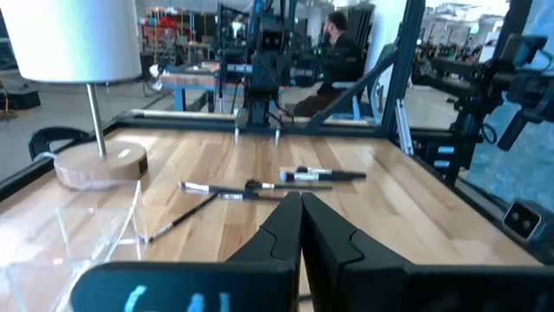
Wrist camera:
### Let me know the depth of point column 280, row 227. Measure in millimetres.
Around 74 millimetres

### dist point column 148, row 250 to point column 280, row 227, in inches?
Around 12.5 inches

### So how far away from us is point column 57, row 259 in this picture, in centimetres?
Around 31.5 centimetres

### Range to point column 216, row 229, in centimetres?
Around 38.0 centimetres

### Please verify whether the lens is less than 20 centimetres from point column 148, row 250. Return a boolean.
False

